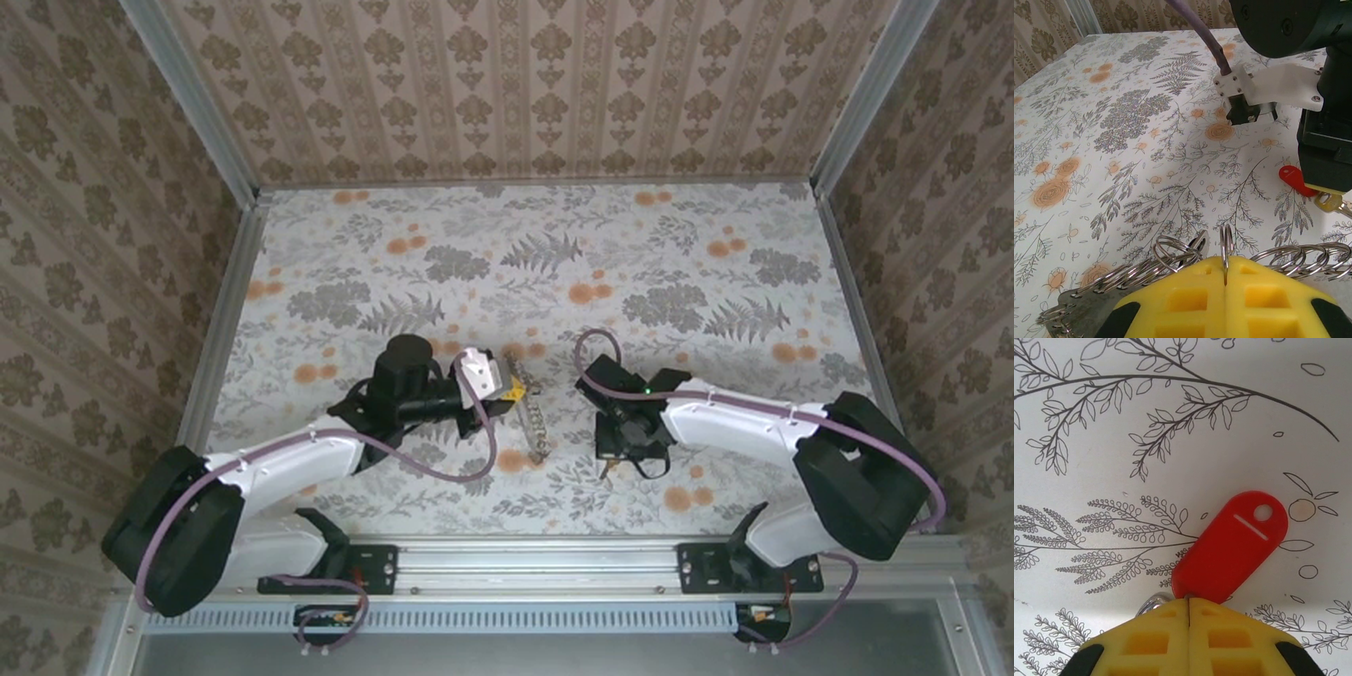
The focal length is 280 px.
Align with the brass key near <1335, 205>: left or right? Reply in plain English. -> Confirmed: right.
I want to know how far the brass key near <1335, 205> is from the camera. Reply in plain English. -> Roughly 0.254 m from the viewpoint.
